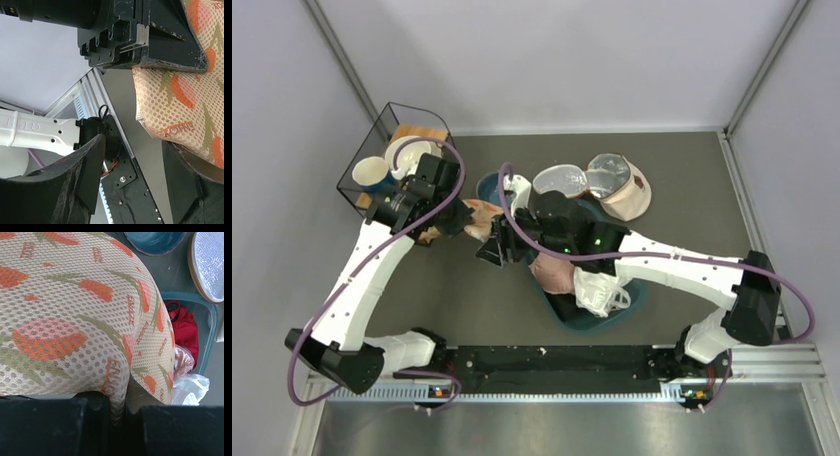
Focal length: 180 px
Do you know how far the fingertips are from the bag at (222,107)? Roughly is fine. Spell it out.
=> Eight centimetres
